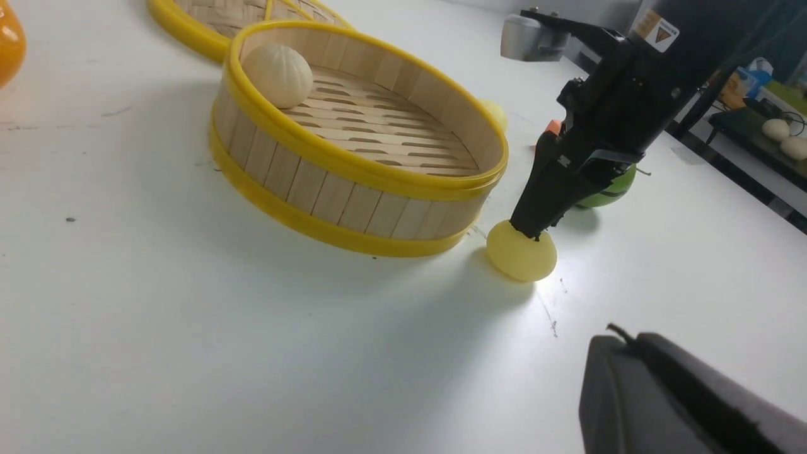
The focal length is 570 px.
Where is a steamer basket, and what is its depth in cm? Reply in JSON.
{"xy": [368, 166], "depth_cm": 34.7}
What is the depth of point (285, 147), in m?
0.350
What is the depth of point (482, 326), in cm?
37.9
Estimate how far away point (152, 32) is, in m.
0.496
